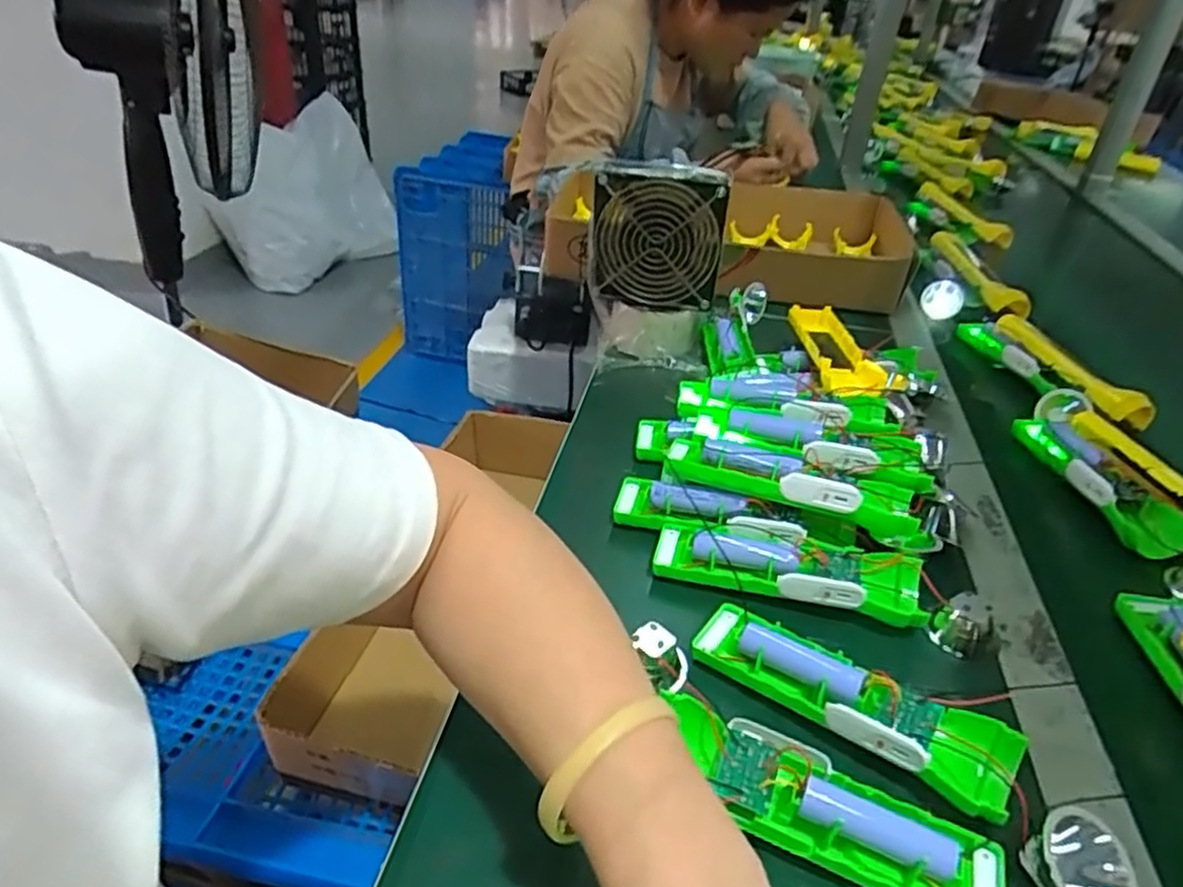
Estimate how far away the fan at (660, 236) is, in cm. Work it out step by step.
Endpoints: (659, 165), (660, 311)
Physical span ≈ 13.7 cm
Span in pixels = √((660 − 659)² + (311 − 165)²) = 146 px
Focal length ≈ 730 px
Distance = focal length × physical span / span in pixels = 730 × 13.7 / 146 = 68.5 cm
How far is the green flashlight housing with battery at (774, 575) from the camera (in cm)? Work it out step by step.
Endpoints: (656, 541), (919, 597)
Physical span ≈ 17.1 cm
Span in pixels = √((919 − 656)² + (597 − 541)²) = 269 px
Distance = focal length × physical span / span in pixels = 730 × 17.1 / 269 = 46.4 cm
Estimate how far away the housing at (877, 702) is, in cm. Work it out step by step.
Endpoints: (714, 613), (1013, 784)
Physical span ≈ 18.1 cm
Span in pixels = √((1013 − 714)² + (784 − 613)²) = 344 px
Distance = focal length × physical span / span in pixels = 730 × 18.1 / 344 = 38.4 cm
